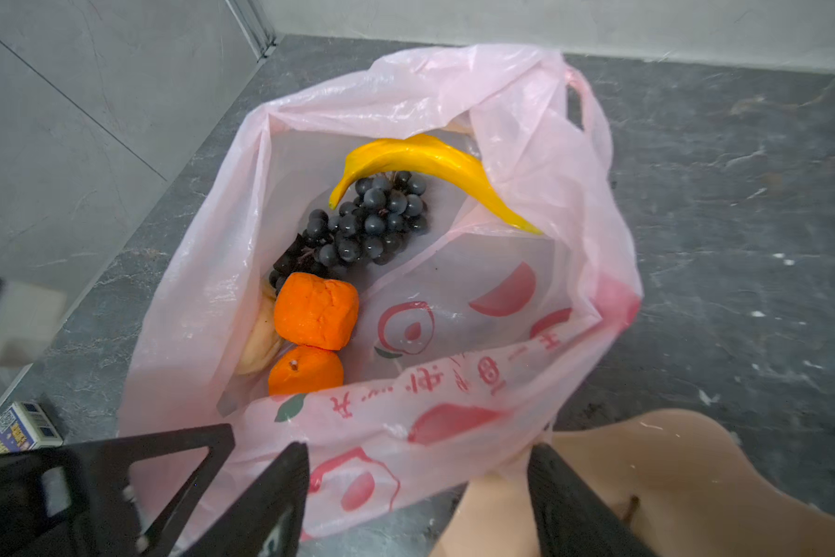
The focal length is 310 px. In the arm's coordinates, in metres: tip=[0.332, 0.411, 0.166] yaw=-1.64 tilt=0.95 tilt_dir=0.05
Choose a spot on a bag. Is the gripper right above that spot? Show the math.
Bag: pixel (428, 94)
Where the gripper would land: (453, 451)
Gap right in the picture: about 0.005 m, ignoring height (the point only appears left of the landing spot because of the viewpoint)
Gap up in the picture: about 0.182 m
Picture right, in the arm's axes = (cos(yaw), sin(yaw)) = (cos(-1.64), sin(-1.64)) = (-0.069, -0.998)
Picture up, in the arm's axes = (-sin(yaw), cos(yaw)) = (0.998, -0.069)
Move = gap right * picture right + gap up * picture up = 0.005 * (-0.069, -0.998) + 0.182 * (0.998, -0.069) = (0.181, -0.018) m
Goal = tip + move = (0.332, 0.411) + (0.181, -0.018) = (0.513, 0.393) m
Length of the move = sqrt(0.181^2 + (-0.018)^2) = 0.182 m
Lined up (within 0.02 m)? 0.182 >= 0.02, so no
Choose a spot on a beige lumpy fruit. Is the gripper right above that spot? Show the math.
Beige lumpy fruit: pixel (258, 341)
Where the gripper would land: (453, 451)
Gap right in the picture: about -0.142 m
Gap up in the picture: about 0.072 m
Picture right, in the arm's axes = (cos(yaw), sin(yaw)) = (cos(-1.64), sin(-1.64)) = (-0.069, -0.998)
Picture up, in the arm's axes = (-sin(yaw), cos(yaw)) = (0.998, -0.069)
Move = gap right * picture right + gap up * picture up = -0.142 * (-0.069, -0.998) + 0.072 * (0.998, -0.069) = (0.082, 0.137) m
Goal = tip + move = (0.332, 0.411) + (0.082, 0.137) = (0.414, 0.548) m
Length of the move = sqrt(0.082^2 + 0.137^2) = 0.160 m
Lined up (within 0.02 m)? 0.160 >= 0.02, so no
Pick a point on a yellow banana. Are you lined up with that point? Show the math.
Yellow banana: pixel (428, 157)
Where the gripper would land: (453, 451)
Gap right in the picture: about -0.002 m
Gap up in the picture: about 0.188 m
Picture right, in the arm's axes = (cos(yaw), sin(yaw)) = (cos(-1.64), sin(-1.64)) = (-0.069, -0.998)
Picture up, in the arm's axes = (-sin(yaw), cos(yaw)) = (0.998, -0.069)
Move = gap right * picture right + gap up * picture up = -0.002 * (-0.069, -0.998) + 0.188 * (0.998, -0.069) = (0.188, -0.011) m
Goal = tip + move = (0.332, 0.411) + (0.188, -0.011) = (0.520, 0.400) m
Length of the move = sqrt(0.188^2 + (-0.011)^2) = 0.188 m
Lined up (within 0.02 m)? 0.188 >= 0.02, so no
